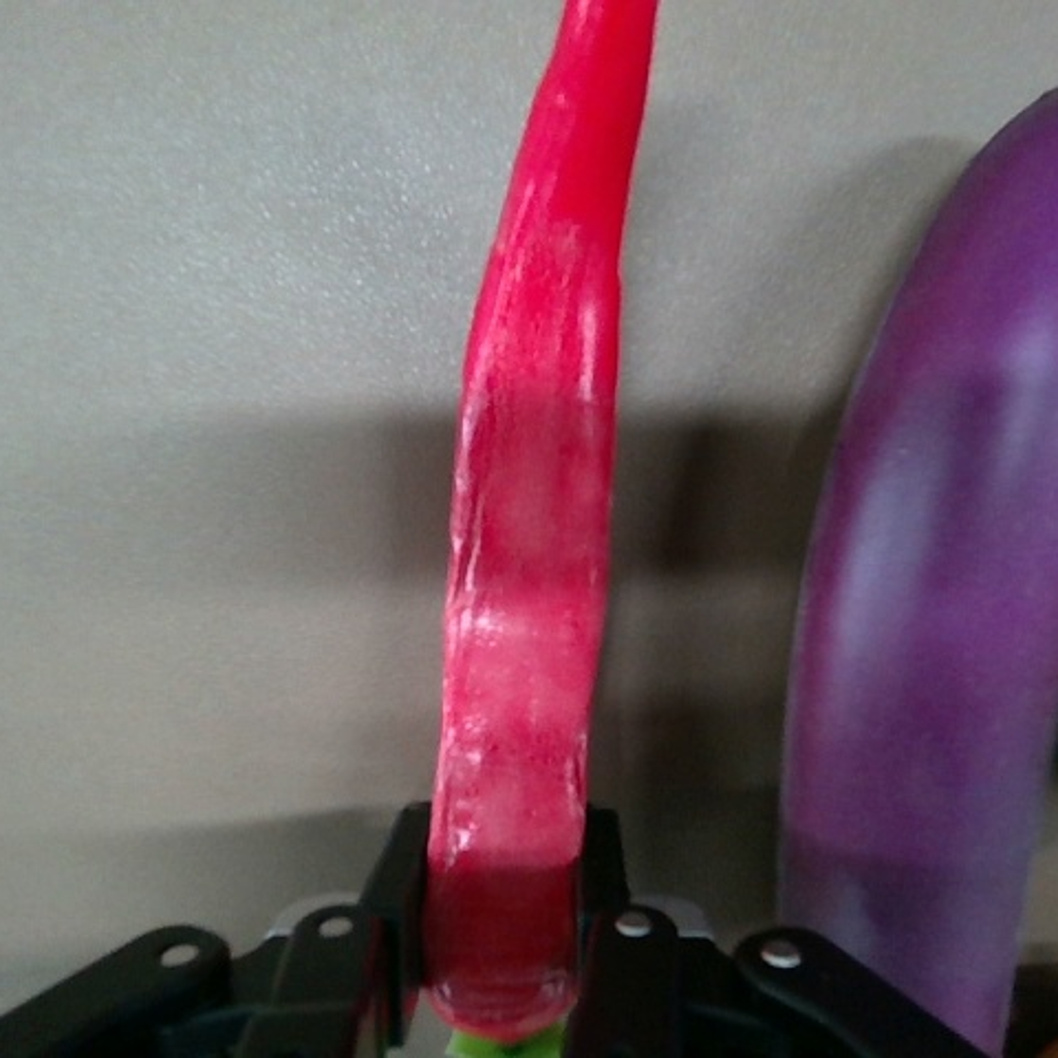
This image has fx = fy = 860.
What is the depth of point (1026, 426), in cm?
11.0
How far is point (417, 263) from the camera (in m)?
0.14
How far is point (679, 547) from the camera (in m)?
0.15
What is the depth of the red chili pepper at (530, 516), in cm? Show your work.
Physical size ~ 2.3 cm
Opposite edges: (453, 510), (609, 523)
Size in the image = sqrt((609 - 453)**2 + (523 - 510)**2) = 157 px
Depth = focal length * physical size / size in the image = 860 * 2.3 / 157 = 12.6 cm
